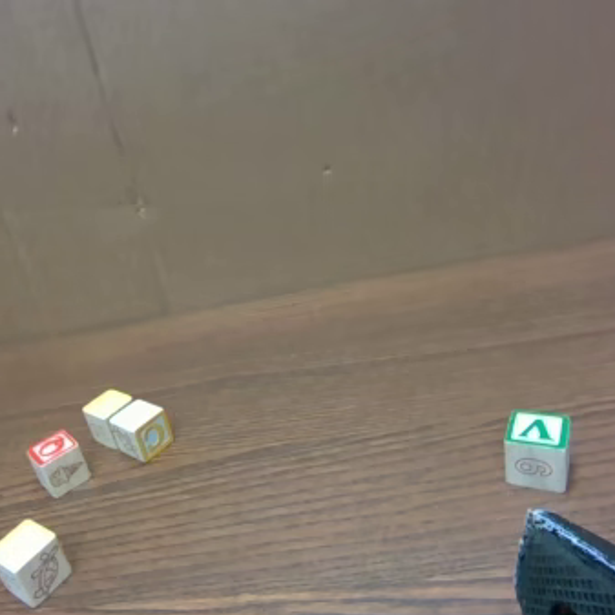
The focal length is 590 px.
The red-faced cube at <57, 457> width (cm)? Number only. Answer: 3.2
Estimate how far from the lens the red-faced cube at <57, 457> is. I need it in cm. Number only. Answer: 40.8
